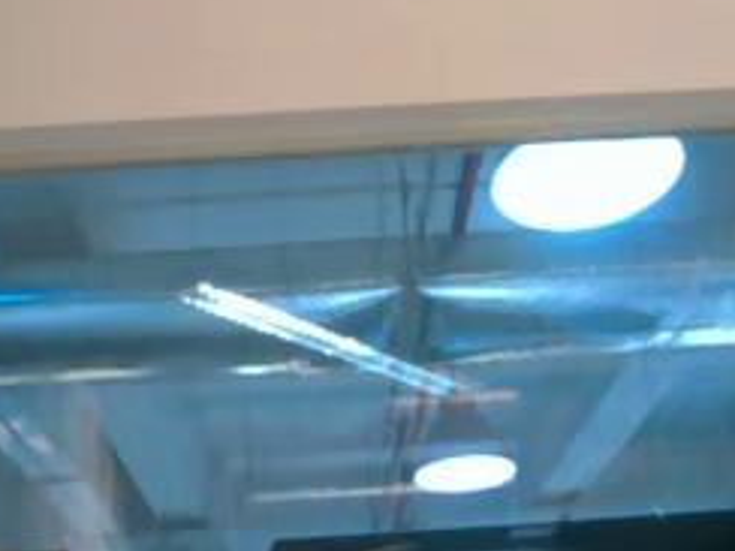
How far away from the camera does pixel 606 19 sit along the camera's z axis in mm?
1245

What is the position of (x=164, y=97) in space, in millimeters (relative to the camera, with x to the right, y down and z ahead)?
(-250, -215, 1203)

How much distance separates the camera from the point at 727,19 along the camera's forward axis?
1.246m

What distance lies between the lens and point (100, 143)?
1.212 meters

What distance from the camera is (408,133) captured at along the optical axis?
48.24 inches

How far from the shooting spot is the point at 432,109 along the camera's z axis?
3.977 feet

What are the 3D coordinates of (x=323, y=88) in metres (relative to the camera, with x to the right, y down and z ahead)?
(-0.055, -0.225, 1.209)

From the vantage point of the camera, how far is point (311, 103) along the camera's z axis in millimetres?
1201

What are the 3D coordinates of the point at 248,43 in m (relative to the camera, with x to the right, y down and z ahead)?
(-0.150, -0.285, 1.232)

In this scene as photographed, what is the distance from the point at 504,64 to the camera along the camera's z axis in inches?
48.11

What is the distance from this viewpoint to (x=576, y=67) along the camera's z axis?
4.005ft

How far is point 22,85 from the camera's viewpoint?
3.965ft
